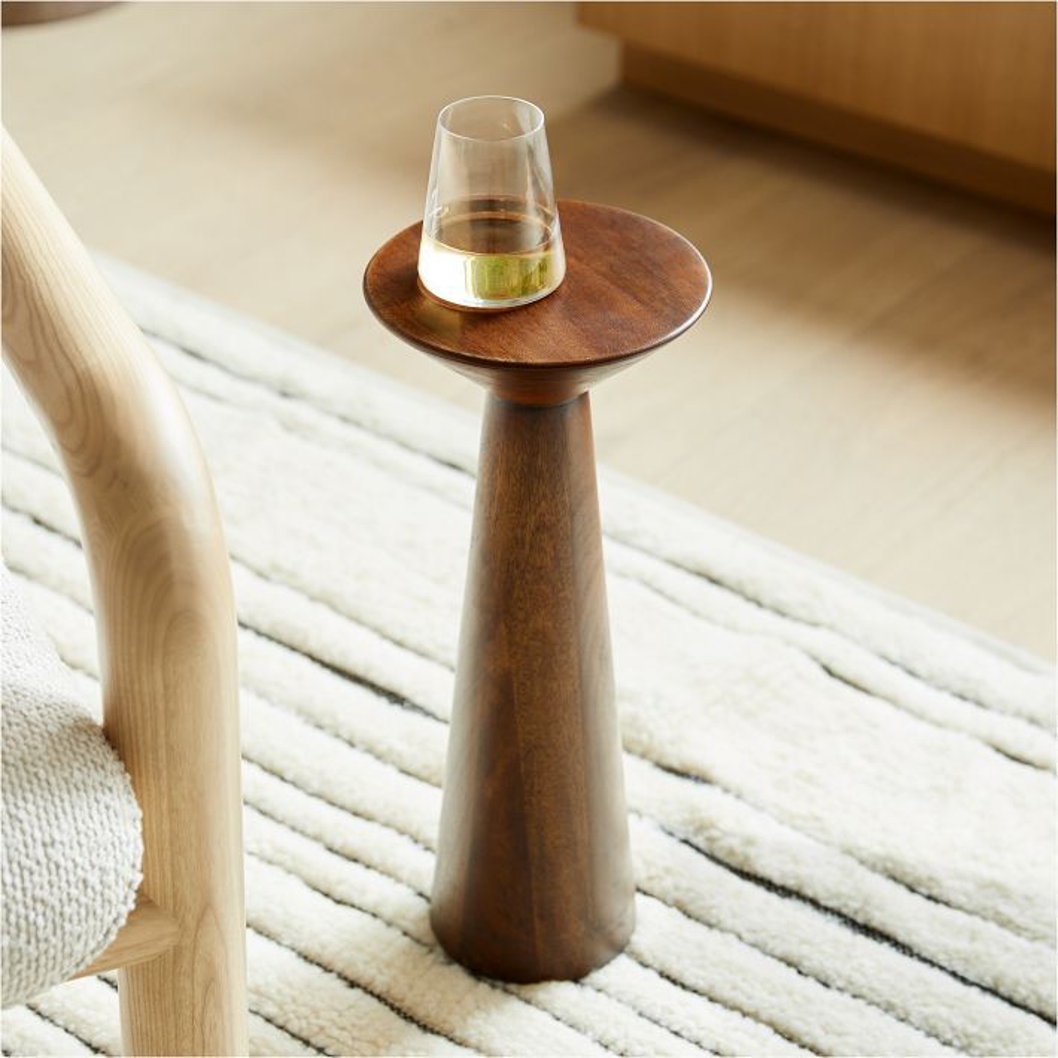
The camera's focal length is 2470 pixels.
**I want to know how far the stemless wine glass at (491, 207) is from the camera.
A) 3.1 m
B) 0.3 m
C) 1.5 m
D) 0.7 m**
C)

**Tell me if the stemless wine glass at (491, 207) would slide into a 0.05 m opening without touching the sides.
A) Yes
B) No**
B)

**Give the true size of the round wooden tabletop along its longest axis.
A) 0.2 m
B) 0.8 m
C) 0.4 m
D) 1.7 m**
A)

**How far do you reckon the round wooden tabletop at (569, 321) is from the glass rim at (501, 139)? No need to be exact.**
0.1 m

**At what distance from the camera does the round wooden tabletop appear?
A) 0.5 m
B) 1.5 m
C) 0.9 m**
B)

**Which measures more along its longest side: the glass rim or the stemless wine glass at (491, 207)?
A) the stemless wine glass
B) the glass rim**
A)

